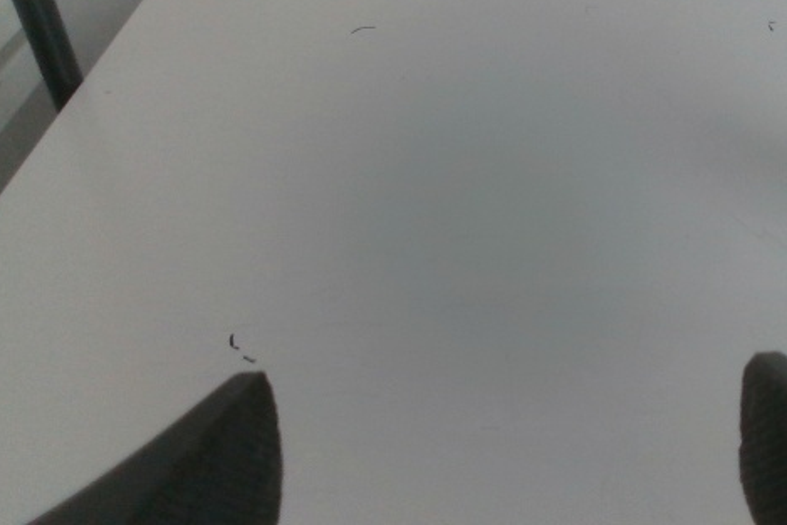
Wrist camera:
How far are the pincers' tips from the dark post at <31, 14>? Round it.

37 cm.

